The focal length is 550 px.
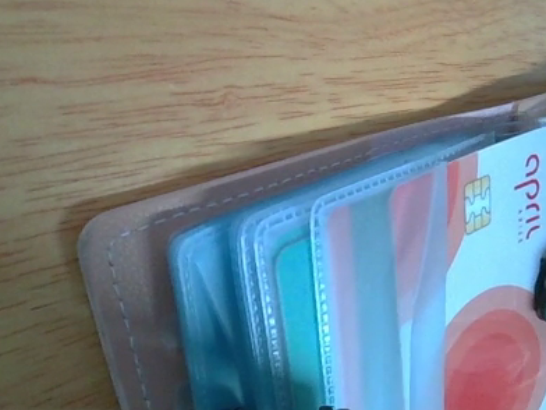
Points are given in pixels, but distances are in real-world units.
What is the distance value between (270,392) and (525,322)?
0.247 ft

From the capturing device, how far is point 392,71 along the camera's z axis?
0.364ft

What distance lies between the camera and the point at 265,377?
0.087m

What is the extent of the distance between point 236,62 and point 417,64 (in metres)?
0.045

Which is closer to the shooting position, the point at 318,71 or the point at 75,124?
the point at 75,124

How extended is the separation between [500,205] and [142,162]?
3.05 inches

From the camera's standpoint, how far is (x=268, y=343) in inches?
3.36

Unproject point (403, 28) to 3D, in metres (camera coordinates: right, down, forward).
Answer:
(0.026, -0.035, 0.111)

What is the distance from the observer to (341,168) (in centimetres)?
10.3

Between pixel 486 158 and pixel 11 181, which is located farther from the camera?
pixel 486 158

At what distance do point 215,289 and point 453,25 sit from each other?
79 millimetres

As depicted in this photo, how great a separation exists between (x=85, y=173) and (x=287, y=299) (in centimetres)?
3.6

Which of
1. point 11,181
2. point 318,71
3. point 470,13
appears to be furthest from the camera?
point 470,13

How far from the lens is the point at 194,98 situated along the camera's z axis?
8.6 cm

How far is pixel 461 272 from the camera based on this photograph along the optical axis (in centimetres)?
11.4

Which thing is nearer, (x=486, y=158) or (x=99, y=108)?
(x=99, y=108)

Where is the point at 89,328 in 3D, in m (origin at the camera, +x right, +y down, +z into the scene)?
(-0.028, 0.019, 0.081)

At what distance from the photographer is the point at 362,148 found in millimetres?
108

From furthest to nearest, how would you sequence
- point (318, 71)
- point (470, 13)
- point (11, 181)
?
1. point (470, 13)
2. point (318, 71)
3. point (11, 181)

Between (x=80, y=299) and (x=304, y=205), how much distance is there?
3.7cm

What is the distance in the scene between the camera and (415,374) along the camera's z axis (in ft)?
0.363

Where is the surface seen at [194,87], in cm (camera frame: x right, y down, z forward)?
(-1.2, -1.8, 8.6)

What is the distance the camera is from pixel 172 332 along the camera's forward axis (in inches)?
3.38
